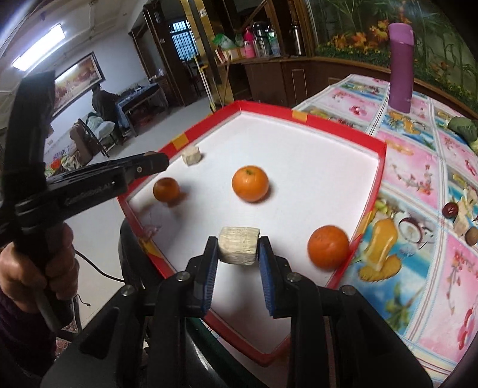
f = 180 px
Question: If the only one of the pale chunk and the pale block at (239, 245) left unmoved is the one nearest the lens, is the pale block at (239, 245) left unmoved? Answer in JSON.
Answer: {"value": "yes"}

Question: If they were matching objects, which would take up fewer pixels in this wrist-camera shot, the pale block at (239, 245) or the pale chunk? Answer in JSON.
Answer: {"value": "the pale chunk"}

